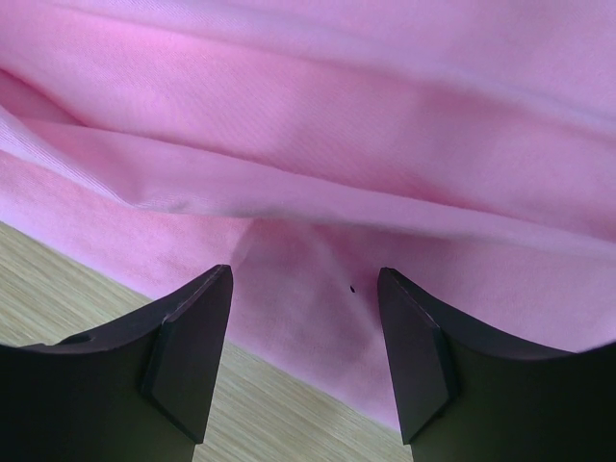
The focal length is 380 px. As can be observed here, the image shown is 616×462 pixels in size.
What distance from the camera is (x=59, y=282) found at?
18.5 centimetres

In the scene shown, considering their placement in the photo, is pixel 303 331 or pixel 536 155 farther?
pixel 303 331

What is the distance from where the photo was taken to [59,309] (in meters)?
0.188

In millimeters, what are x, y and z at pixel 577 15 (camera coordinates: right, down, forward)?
(95, -76, 132)

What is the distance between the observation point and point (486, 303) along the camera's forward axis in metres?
0.153

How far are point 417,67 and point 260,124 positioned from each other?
65mm

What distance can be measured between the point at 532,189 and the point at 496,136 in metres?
0.025

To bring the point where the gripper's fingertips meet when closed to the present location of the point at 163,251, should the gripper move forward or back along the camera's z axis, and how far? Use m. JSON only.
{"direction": "forward", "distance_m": 0.020}

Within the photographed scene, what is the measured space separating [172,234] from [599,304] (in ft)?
0.591

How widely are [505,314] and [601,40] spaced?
10.6 centimetres

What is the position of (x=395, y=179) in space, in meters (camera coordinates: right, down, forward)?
(0.034, -0.020, 0.150)

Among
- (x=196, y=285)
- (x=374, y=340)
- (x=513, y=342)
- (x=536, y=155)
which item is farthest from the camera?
(x=374, y=340)

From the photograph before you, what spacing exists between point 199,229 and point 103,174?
4.4cm

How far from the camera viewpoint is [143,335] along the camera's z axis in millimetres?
77

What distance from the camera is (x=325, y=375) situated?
6.75 inches

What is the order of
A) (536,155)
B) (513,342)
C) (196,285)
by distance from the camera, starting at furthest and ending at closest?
(536,155) > (196,285) > (513,342)

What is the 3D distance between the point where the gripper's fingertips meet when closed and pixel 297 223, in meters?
0.022

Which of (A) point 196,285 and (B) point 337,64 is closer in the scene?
(A) point 196,285

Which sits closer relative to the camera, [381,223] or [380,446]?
[381,223]

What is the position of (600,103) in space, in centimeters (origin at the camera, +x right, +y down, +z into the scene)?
(10.6, -4.6, 13.6)

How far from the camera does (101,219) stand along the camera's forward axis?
169 mm

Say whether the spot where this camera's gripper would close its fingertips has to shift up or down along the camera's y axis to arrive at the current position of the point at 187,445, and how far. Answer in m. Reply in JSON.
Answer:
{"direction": "down", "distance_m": 0.040}

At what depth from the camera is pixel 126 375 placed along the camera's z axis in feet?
0.218

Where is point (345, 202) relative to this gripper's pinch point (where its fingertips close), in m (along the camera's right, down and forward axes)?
(0.017, -0.029, -0.003)

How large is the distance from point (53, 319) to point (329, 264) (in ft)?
0.477

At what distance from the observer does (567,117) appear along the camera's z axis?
0.455 ft

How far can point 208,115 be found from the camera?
0.507ft
